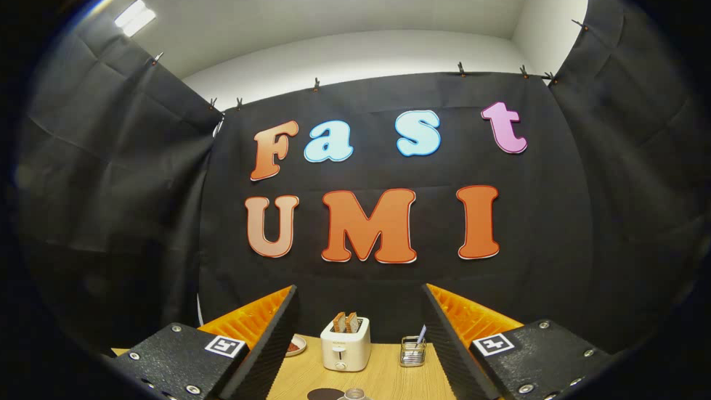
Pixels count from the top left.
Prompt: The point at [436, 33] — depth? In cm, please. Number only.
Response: 164.3

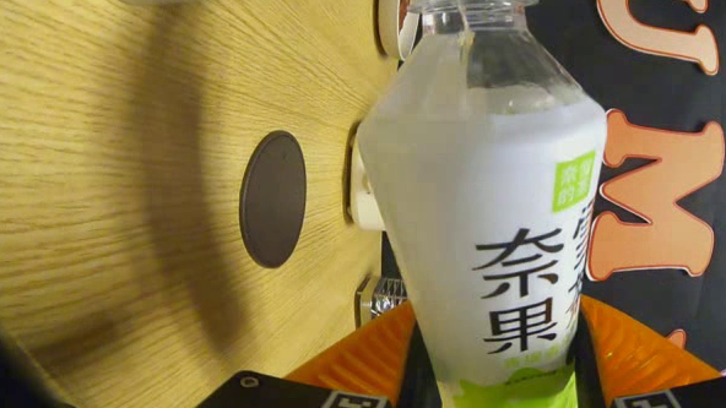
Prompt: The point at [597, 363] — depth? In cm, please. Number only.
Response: 8.7

